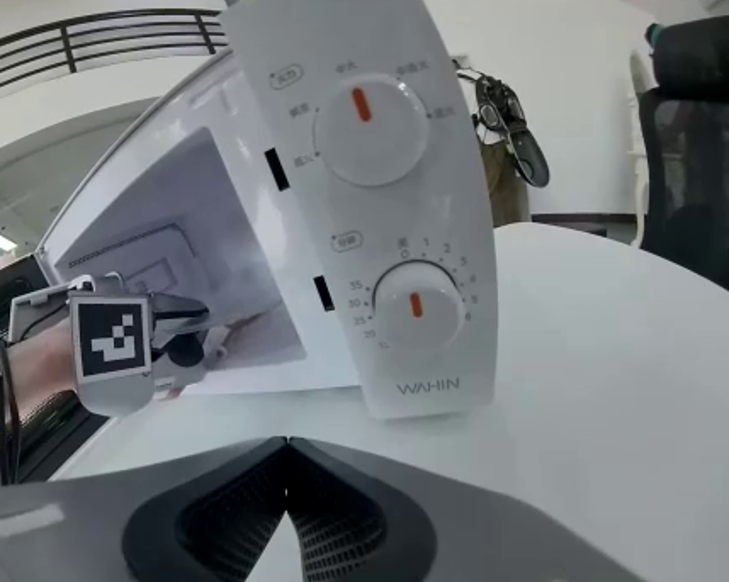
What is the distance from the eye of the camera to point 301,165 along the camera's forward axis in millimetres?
96

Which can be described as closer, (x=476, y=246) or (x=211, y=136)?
(x=476, y=246)

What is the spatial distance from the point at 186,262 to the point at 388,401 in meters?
0.437

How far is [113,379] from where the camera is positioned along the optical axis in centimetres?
9.4

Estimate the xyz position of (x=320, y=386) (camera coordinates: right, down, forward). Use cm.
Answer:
(-3.1, 7.2, 18.4)

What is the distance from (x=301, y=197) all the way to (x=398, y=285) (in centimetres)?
5.3

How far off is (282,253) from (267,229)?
1.6 cm

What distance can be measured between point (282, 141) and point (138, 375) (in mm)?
154

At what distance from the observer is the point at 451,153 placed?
9.1 cm

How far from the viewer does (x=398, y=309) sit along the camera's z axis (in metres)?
0.101

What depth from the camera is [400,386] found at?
5.40 inches

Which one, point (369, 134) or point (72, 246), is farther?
point (72, 246)

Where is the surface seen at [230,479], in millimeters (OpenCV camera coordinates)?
(-38, 58, 58)

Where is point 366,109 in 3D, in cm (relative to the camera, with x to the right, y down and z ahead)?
(0.3, -5.6, 7.3)

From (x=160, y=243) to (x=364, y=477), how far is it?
0.454 m

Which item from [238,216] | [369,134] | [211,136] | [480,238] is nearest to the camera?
[369,134]

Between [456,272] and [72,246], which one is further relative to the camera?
[72,246]

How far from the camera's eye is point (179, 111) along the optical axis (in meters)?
0.107

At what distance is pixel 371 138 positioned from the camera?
0.078 metres

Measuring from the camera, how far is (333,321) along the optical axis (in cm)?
15.9

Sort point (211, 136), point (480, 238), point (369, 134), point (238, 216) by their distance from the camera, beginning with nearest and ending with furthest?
point (369, 134)
point (480, 238)
point (211, 136)
point (238, 216)

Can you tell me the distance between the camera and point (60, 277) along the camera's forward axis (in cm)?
16.4

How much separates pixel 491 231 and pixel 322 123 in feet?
0.240
